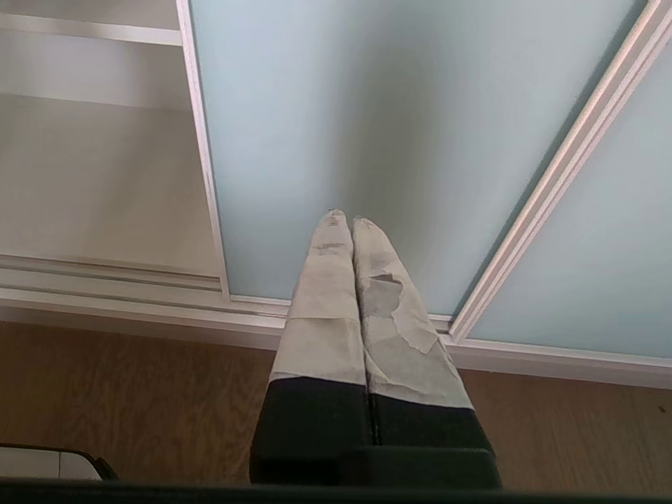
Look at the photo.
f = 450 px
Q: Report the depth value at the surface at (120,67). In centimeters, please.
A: around 99.4cm
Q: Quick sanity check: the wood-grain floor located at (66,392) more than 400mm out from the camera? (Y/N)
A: Y
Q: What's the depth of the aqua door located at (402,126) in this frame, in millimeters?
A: around 471mm
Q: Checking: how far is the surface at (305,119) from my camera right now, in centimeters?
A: around 47.2cm
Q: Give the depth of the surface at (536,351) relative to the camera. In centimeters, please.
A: around 76.8cm
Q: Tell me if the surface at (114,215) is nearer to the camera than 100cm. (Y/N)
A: Y
